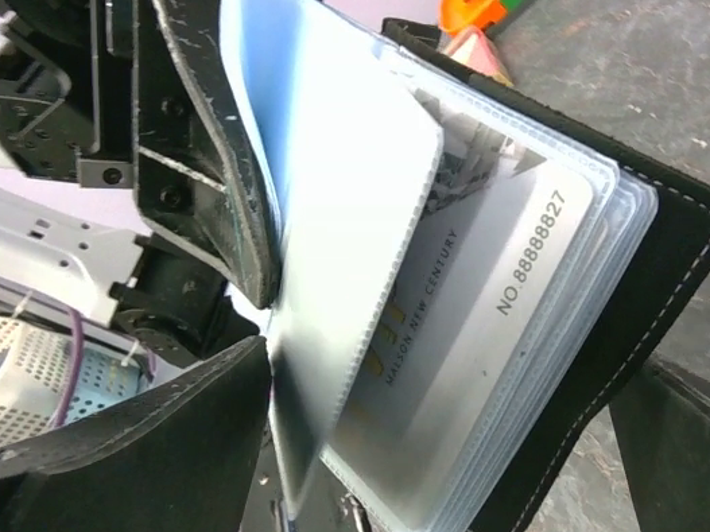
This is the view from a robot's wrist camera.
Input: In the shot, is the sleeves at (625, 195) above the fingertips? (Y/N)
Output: Y.
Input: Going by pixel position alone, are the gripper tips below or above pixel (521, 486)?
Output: In the photo, the gripper tips are above pixel (521, 486).
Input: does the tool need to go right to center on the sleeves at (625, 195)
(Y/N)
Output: Y.
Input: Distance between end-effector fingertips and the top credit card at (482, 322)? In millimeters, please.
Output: About 48 millimeters straight-line.
